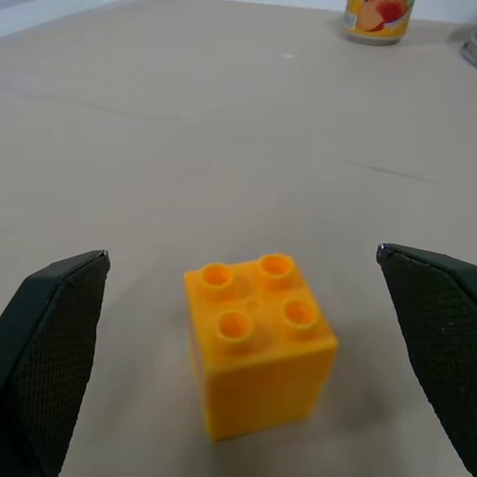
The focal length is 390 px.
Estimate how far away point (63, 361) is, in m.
0.070
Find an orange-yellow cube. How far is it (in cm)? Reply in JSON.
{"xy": [257, 343], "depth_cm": 9.1}
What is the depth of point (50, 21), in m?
0.464
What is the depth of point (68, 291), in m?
0.073
